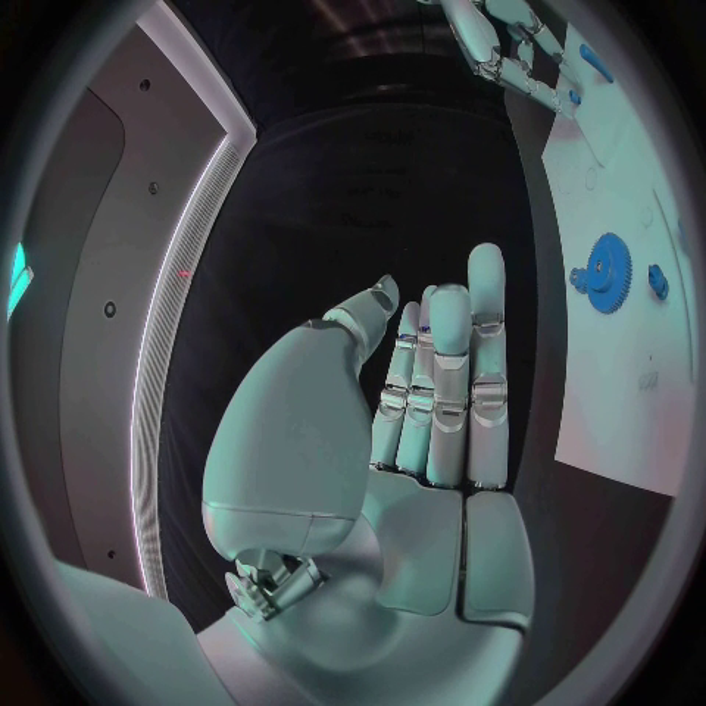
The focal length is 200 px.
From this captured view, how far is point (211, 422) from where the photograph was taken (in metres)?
0.827

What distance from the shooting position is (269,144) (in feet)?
3.508

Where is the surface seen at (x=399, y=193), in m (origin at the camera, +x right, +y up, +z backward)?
(0.167, 0.500, -0.673)

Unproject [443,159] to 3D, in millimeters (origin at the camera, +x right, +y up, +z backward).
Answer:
(357, 641, -629)

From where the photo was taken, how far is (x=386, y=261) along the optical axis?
2.146 ft

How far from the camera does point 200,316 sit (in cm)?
97.0

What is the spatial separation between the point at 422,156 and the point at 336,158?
423 millimetres

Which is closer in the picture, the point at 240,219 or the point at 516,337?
the point at 516,337

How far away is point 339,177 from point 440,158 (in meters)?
0.451

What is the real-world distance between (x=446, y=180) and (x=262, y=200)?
95.5cm

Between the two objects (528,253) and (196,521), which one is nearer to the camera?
(528,253)

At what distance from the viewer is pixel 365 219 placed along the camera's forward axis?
70.4 centimetres

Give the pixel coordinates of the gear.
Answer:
[605,268]

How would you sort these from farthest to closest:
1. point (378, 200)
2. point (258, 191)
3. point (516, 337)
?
1. point (258, 191)
2. point (378, 200)
3. point (516, 337)

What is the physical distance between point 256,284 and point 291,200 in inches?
14.98

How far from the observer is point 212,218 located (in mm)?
1065

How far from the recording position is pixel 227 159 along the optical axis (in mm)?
1042

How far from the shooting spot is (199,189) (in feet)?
3.085
